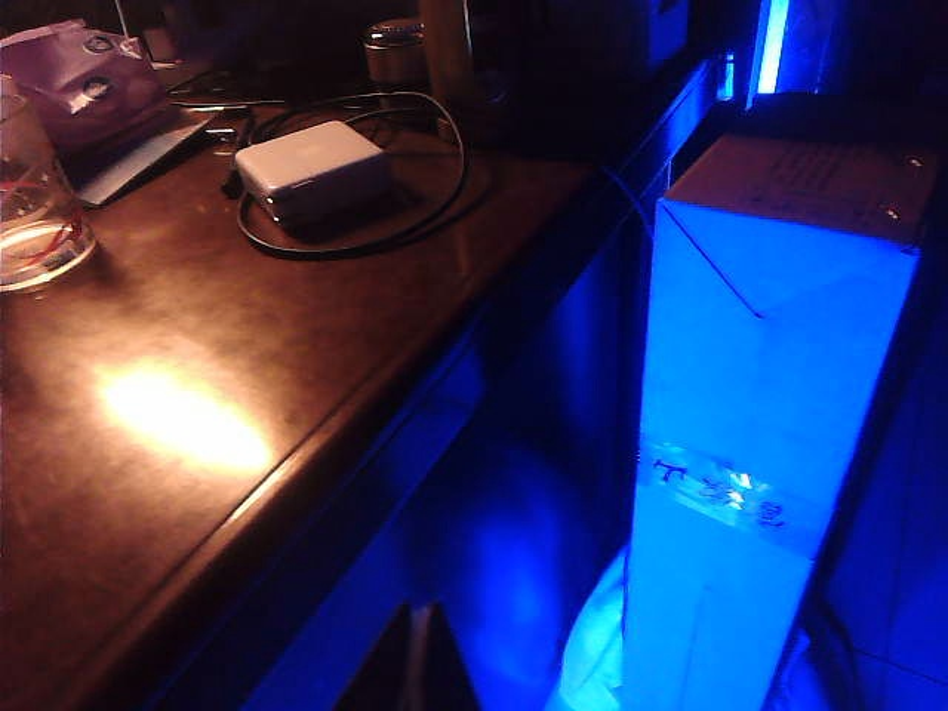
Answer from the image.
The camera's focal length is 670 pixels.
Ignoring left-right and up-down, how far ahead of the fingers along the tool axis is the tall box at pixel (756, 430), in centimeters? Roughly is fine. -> I'd say 24 cm.
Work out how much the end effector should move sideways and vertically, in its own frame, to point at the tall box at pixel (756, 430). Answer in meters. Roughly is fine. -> Move 0.16 m to the right and 0.15 m down.
